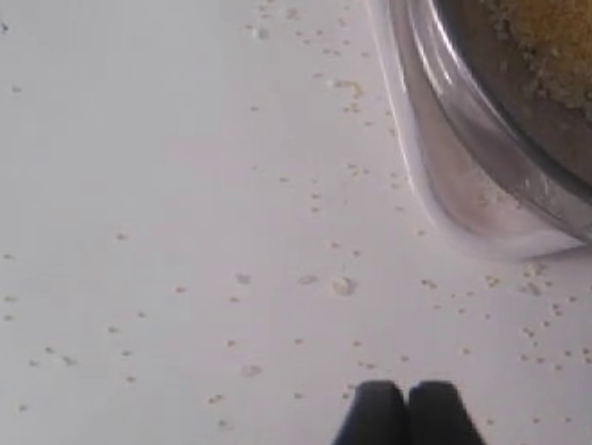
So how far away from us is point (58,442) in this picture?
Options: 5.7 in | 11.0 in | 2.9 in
11.0 in
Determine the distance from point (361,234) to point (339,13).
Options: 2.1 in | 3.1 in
3.1 in
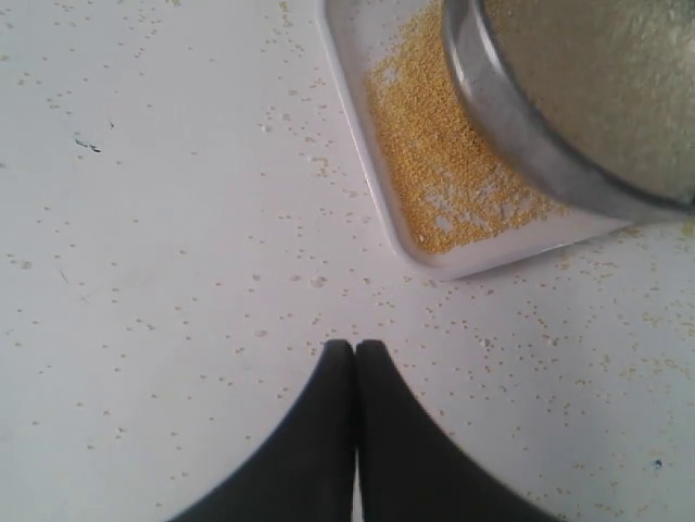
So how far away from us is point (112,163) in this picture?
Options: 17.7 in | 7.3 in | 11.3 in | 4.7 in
11.3 in
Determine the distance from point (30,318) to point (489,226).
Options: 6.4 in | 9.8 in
9.8 in
